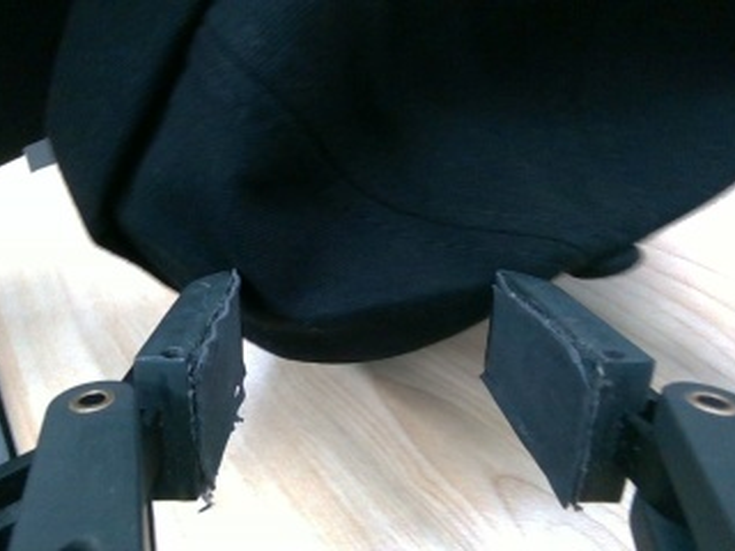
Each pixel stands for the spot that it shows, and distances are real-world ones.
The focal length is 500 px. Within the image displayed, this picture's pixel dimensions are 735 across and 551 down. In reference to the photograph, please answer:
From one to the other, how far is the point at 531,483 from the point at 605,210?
8.8cm

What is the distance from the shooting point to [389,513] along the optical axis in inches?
6.27

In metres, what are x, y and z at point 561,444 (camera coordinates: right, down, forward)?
(0.029, 0.025, 0.078)

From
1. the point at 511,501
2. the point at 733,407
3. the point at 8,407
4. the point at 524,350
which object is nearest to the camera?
the point at 733,407

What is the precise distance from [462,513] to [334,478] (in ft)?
0.14

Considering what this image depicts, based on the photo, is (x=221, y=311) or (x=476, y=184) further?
(x=476, y=184)

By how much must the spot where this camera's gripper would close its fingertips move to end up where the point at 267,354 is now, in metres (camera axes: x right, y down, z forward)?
(-0.041, 0.025, 0.096)

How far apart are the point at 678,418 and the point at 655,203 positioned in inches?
3.38

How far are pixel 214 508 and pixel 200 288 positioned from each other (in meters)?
0.11

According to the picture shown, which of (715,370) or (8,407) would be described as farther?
(8,407)

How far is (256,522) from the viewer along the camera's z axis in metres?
0.16

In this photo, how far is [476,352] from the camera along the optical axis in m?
0.20

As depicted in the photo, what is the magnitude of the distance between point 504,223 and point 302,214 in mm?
45

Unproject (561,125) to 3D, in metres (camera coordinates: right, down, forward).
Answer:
(0.051, -0.040, 0.137)

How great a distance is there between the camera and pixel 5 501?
2.27 inches

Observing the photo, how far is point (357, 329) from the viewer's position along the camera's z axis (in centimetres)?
12.0

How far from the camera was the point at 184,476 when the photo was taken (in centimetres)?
6.9

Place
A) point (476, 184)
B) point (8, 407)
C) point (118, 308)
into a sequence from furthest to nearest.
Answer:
1. point (118, 308)
2. point (8, 407)
3. point (476, 184)

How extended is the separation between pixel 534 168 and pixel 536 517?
10.3 centimetres

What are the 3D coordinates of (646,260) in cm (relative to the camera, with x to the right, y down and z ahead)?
(11.7, -0.6, 22.2)

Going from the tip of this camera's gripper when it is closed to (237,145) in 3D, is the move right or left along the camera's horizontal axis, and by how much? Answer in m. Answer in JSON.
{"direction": "left", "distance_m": 0.027}

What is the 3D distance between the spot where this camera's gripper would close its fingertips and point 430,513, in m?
0.08

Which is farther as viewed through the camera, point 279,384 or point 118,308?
point 118,308

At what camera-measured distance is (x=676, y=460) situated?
0.06 m

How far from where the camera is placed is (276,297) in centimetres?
10.6

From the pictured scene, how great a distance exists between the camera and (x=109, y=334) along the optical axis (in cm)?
22.7

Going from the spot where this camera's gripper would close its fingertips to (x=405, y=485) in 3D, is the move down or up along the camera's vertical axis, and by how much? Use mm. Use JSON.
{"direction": "down", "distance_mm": 61}
